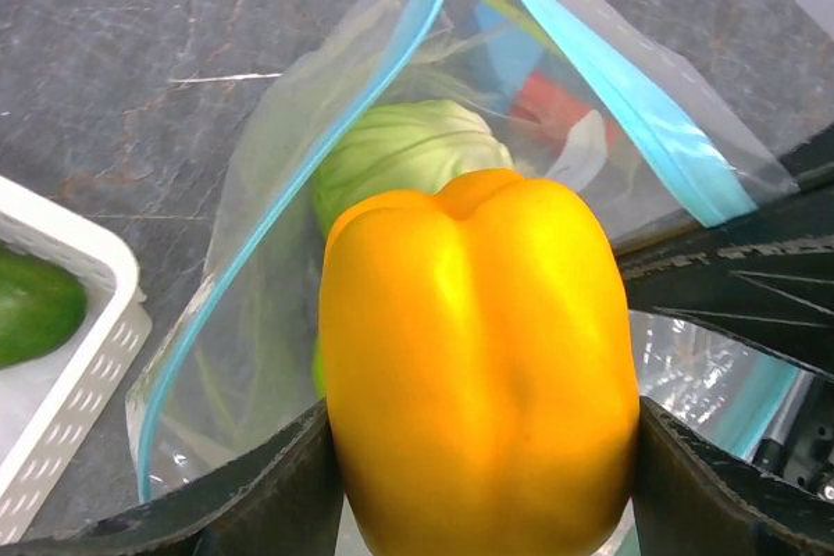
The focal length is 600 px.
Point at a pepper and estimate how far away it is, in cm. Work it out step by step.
Location: (483, 395)
Endpoints: (325, 399), (632, 352)
Size in pixels = √((632 - 325)² + (399 - 352)²) = 311 px
Actual size ≈ 6.0 cm
Depth = focal length · actual size / size in pixels = 600 · 6.0 / 311 = 11.6 cm
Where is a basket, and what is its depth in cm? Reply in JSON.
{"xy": [9, 214], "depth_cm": 21.2}
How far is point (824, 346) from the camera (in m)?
0.163
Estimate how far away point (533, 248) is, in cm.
10.8
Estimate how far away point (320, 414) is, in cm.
12.5
